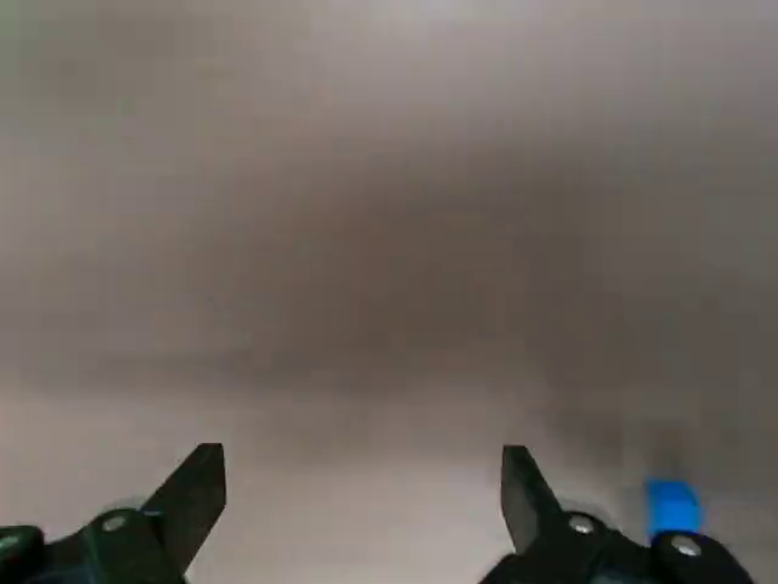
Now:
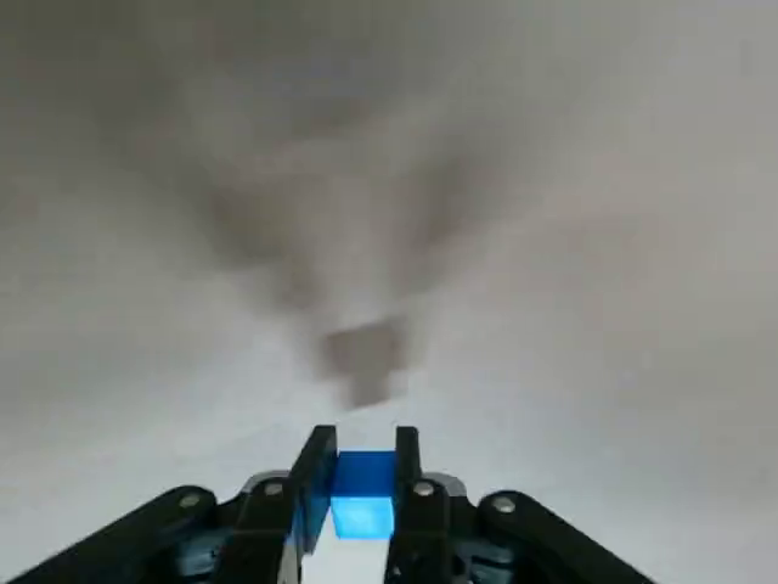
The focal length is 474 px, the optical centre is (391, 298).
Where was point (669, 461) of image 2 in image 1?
out of view
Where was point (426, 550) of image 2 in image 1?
on the gripper
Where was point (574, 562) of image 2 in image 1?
on the gripper
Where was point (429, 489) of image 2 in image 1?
on the gripper
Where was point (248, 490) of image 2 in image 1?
on the gripper
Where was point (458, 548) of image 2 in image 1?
on the gripper
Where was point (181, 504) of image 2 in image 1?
on the gripper
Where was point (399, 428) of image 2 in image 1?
on the gripper
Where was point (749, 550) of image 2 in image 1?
out of view
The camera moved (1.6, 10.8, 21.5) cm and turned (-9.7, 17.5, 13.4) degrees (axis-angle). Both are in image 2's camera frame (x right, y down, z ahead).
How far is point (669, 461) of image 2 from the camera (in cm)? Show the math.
In image 1: out of view, so can't triangulate
Depth ≈ 20.2 cm
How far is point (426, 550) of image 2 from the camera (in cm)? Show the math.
In image 1: it moves with the camera, so can't triangulate
Depth ≈ 8.1 cm
